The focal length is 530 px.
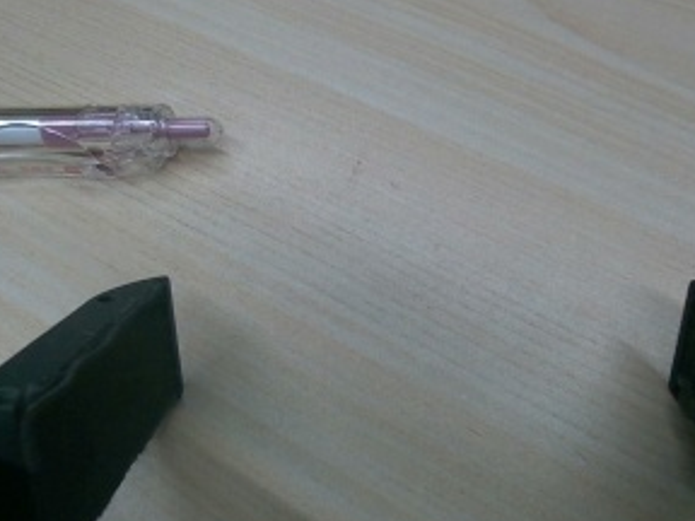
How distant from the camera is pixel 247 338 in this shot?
0.336 ft

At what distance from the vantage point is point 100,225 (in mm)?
116

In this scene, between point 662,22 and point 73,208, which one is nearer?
point 73,208

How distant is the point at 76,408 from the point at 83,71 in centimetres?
10.8

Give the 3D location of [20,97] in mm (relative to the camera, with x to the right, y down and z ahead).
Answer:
(-81, -41, 135)

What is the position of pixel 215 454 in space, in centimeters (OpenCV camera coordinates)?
(-2.3, 3.4, 9.3)

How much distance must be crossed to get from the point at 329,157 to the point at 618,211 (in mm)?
66

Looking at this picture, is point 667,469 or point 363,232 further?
point 363,232

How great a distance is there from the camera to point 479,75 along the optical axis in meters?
0.13

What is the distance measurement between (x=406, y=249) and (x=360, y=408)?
3.4cm

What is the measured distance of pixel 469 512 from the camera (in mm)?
87

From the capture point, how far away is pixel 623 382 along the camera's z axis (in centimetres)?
9.5

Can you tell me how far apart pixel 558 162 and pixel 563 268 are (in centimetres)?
2.8

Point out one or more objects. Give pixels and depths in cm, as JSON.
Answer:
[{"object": "pen", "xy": [37, 141], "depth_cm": 11.8}]

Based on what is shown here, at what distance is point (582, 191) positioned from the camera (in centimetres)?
11.5

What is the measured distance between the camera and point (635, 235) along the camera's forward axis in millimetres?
109

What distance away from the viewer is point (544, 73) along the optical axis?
13.2 cm

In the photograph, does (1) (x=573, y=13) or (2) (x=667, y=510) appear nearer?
(2) (x=667, y=510)
